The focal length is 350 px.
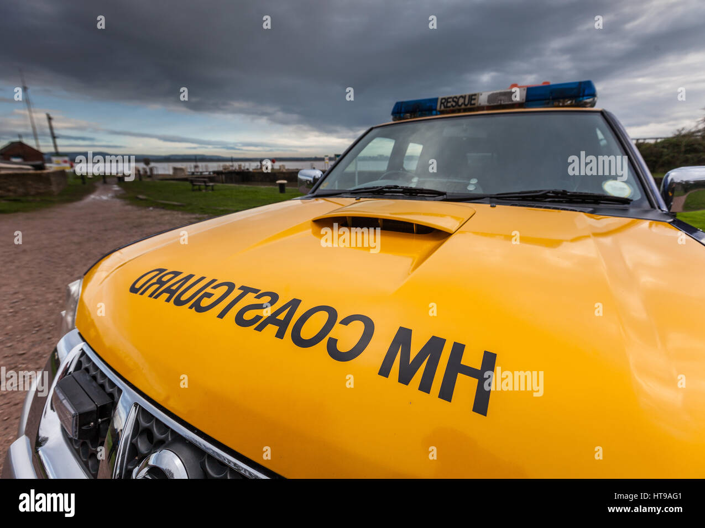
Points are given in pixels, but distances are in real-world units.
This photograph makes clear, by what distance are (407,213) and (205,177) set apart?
2795cm

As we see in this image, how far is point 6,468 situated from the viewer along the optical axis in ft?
3.46

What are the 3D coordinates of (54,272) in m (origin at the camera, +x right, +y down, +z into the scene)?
(-4.43, 0.12, 5.17)

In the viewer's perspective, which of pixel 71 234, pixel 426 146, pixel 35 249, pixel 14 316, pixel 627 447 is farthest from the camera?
pixel 71 234

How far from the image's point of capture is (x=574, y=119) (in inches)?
77.6

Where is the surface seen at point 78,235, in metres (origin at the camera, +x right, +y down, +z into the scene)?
(-6.04, -0.63, 7.68)

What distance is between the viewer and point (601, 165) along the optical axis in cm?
177

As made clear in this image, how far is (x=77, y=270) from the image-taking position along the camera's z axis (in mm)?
5184

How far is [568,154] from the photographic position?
1862 mm

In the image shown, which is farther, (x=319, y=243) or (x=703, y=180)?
(x=703, y=180)

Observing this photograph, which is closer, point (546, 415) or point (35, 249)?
point (546, 415)

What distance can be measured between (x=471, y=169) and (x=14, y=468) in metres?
2.26

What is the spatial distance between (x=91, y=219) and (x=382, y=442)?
11.9 m

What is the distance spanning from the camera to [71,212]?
1116 cm

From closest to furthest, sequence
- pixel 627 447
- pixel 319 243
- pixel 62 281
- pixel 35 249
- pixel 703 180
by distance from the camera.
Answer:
pixel 627 447
pixel 319 243
pixel 703 180
pixel 62 281
pixel 35 249

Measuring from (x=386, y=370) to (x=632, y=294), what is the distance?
622mm

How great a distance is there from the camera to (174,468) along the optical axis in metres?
0.74

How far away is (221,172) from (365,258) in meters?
43.0

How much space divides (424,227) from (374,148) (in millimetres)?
1440

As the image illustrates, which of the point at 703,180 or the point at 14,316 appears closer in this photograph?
the point at 703,180

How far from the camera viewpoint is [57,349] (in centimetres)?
121

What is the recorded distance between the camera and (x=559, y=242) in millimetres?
1108

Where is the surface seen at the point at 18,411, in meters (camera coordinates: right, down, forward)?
(-2.14, 0.95, 2.23)
